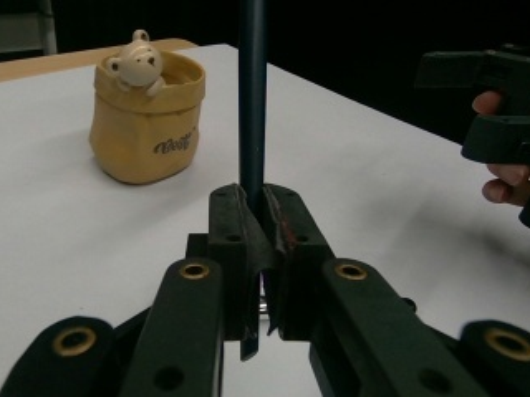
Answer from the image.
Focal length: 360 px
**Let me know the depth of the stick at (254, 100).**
8 centimetres

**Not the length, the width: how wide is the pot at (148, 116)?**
7 centimetres

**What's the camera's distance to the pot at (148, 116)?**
24 centimetres

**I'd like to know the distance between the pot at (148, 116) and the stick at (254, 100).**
17 centimetres

